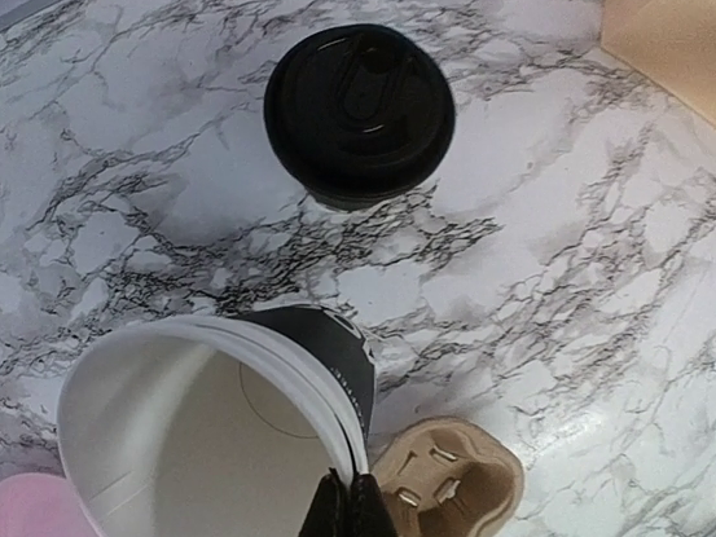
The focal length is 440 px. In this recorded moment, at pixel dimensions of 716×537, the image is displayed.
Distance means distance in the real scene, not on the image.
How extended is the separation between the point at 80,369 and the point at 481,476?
272mm

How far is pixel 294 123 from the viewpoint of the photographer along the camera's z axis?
6.99 inches

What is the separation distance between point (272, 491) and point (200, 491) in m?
0.024

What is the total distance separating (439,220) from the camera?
0.303 meters

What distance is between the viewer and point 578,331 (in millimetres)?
308

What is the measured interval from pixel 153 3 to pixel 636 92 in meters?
0.438

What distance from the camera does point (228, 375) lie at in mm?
142

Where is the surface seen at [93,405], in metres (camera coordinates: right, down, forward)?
(-0.074, 0.039, 0.103)

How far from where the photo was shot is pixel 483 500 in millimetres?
264

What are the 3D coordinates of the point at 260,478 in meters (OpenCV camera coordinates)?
(-0.031, 0.068, 0.129)

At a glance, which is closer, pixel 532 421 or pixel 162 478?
pixel 162 478

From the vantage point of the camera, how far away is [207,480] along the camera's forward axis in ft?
0.410

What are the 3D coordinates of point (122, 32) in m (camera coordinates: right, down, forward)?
(-0.194, -0.196, 0.290)

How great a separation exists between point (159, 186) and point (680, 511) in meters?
0.556

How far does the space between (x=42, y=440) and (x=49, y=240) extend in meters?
0.161

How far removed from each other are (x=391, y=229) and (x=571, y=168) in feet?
0.519

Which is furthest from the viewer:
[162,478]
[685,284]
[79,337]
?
[685,284]

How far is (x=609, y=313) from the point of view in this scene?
1.023ft

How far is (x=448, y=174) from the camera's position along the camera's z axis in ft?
1.004

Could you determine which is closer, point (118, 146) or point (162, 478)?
point (162, 478)

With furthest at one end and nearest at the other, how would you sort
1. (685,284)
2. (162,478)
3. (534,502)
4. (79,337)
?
(685,284) > (534,502) > (79,337) > (162,478)

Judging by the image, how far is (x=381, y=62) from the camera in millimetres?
182

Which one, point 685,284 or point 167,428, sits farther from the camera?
point 685,284
